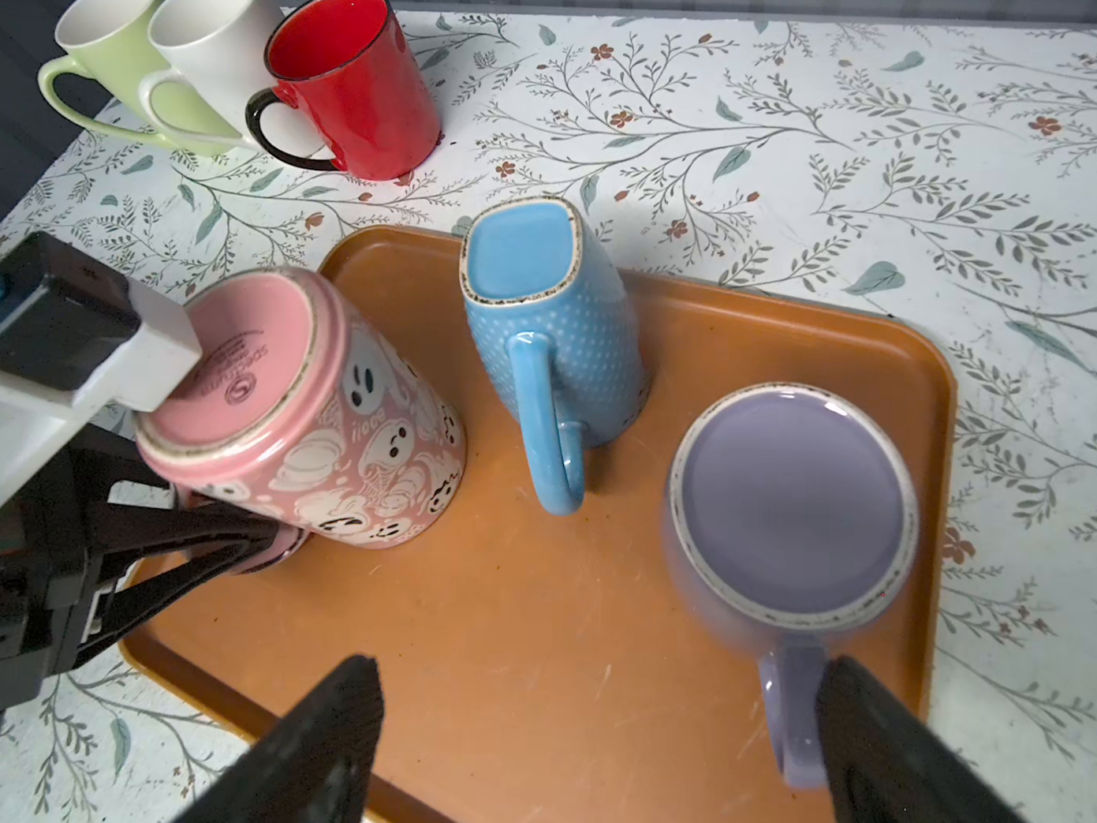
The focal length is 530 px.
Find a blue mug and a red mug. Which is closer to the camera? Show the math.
Blue mug: pixel (550, 312), depth ≈ 19.8 cm
Red mug: pixel (377, 83), depth ≈ 34.4 cm
Compare the depths: 19.8 < 34.4
Closer to the camera: blue mug
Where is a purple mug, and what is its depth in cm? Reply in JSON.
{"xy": [792, 497], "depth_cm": 16.8}
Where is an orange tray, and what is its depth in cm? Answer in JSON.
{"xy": [576, 740], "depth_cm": 22.5}
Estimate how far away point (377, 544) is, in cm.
26.7
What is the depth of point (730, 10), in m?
0.442
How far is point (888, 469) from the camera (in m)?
0.165
